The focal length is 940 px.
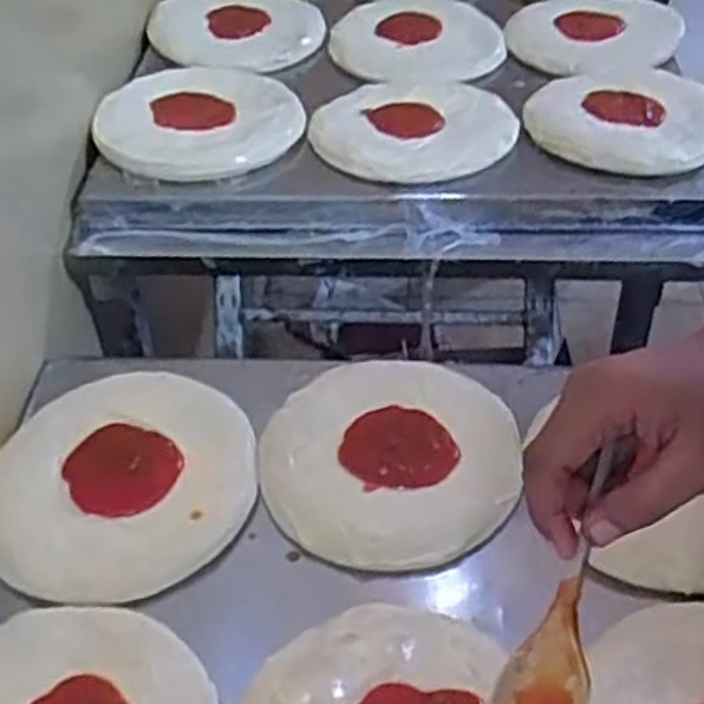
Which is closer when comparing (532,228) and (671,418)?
(671,418)

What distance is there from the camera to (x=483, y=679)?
593 millimetres

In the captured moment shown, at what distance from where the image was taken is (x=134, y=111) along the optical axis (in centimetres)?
94.0

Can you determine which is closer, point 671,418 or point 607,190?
point 671,418

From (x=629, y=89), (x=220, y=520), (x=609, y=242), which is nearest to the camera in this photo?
(x=220, y=520)

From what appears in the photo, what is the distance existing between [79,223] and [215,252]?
0.130m

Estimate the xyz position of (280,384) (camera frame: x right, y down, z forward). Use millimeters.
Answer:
(-59, 27, 788)

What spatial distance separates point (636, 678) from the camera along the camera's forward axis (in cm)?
58.6

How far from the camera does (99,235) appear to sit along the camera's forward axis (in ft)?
2.854

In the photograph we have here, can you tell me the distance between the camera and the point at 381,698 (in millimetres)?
580

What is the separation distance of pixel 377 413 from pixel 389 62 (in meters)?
0.461

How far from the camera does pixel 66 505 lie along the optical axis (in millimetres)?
704

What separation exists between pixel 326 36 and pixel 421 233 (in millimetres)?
374

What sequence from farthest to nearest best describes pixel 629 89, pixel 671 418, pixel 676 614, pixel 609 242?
pixel 629 89 > pixel 609 242 > pixel 676 614 > pixel 671 418

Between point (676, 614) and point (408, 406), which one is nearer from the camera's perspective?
point (676, 614)

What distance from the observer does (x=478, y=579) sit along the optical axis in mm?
648

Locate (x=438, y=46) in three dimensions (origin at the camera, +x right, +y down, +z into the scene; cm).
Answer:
(9.9, -35.2, 106.1)

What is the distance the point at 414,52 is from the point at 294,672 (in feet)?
2.306

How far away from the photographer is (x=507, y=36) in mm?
1084

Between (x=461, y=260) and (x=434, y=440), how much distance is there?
193 mm

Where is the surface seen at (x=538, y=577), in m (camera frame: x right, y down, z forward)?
(0.128, 0.154, 0.639)

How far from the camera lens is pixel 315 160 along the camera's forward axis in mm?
889

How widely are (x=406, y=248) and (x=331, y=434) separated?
0.201 meters
